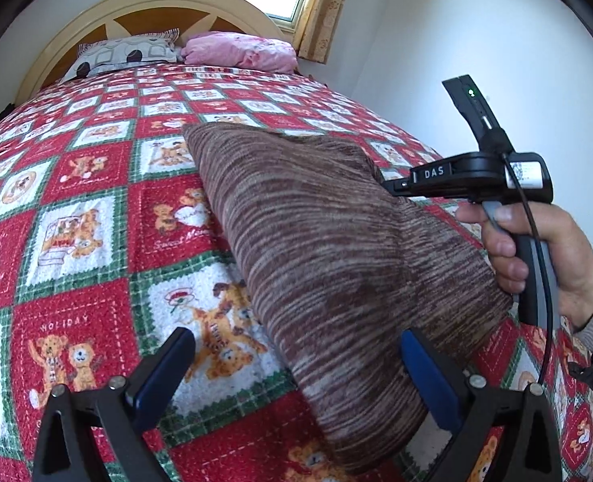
Prompt: Determine whether pixel (305, 339) is located at a distance greater than 200 mm from the camera. Write 1 for yes and 0 for no.
Response: 0

Prompt: Would you say pixel (266, 69) is behind pixel (187, 224), depth-wise, from the camera's view? Write 1 for yes and 0 for no.
Response: 1

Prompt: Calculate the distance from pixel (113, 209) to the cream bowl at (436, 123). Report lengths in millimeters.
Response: Not in this picture.

Prompt: How far is the pink pillow from me, looking through this camera? Report lengths in millimeters.
Response: 895

